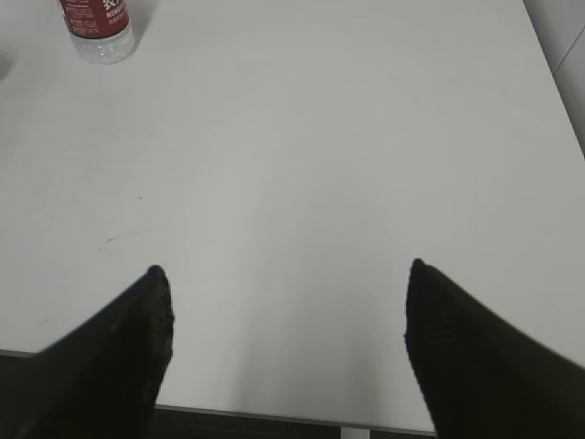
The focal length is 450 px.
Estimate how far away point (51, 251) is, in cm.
35.7
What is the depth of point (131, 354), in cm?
9.2
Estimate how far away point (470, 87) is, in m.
0.511
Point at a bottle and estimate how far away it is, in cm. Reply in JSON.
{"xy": [98, 23], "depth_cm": 45.7}
